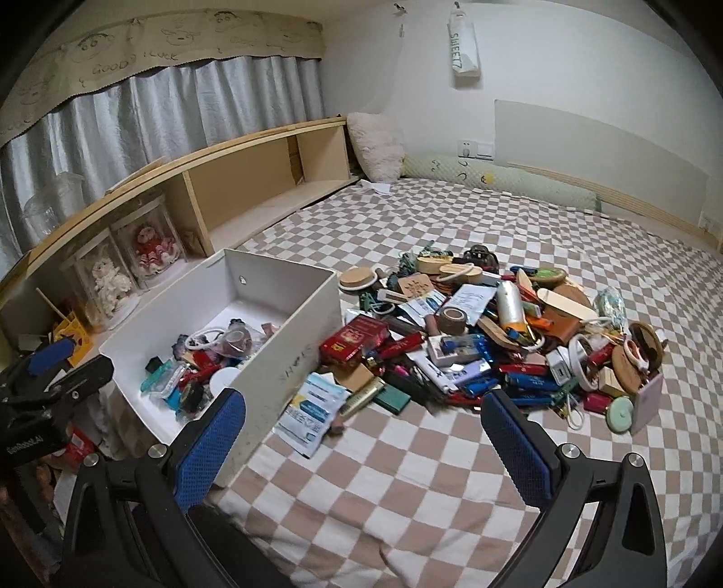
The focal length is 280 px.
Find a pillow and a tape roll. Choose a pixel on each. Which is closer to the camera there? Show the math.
Pillow: at (380, 152), depth ≈ 99.7 cm
Tape roll: at (453, 319), depth ≈ 37.5 cm
Compare the depths: 37.5 < 99.7
Closer: tape roll
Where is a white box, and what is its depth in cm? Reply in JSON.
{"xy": [234, 284], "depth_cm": 52.7}
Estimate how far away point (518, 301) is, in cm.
40.5
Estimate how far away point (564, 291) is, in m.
0.432
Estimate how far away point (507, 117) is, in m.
0.869
